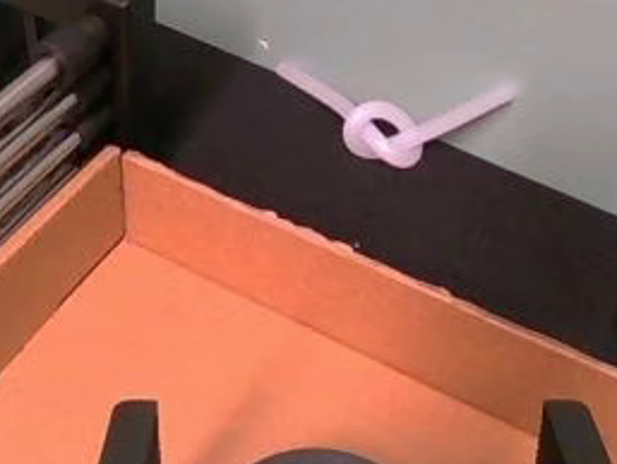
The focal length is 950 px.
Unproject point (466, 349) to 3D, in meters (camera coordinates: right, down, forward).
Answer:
(0.046, 0.033, 0.276)

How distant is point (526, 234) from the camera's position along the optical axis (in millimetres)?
342

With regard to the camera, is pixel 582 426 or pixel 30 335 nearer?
pixel 582 426

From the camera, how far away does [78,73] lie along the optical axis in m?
0.274

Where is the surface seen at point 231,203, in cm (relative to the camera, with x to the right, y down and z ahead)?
(-2.3, -0.9, 28.9)

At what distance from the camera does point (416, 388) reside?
294 millimetres

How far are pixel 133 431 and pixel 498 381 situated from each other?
135 mm

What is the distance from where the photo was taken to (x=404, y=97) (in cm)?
37.0

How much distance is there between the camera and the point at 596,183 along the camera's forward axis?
1.137 ft

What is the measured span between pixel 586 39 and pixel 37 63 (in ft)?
0.578

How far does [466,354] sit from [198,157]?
0.135 metres

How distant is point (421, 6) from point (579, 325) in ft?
0.410

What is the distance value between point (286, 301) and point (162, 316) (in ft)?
0.131

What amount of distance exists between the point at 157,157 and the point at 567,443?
0.222m

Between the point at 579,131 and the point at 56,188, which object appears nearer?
the point at 56,188

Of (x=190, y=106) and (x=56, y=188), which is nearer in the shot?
(x=56, y=188)

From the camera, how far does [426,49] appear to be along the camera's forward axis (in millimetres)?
349

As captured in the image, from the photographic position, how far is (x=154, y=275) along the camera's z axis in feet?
1.037

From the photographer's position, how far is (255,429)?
28.0 centimetres

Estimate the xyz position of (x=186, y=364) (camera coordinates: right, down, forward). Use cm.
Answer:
(-3.7, 4.0, 29.3)

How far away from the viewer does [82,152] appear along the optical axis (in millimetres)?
301

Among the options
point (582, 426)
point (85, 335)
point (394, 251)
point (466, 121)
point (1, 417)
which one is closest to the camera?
point (582, 426)

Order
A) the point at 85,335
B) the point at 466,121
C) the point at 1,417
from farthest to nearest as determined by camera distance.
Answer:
the point at 466,121
the point at 85,335
the point at 1,417
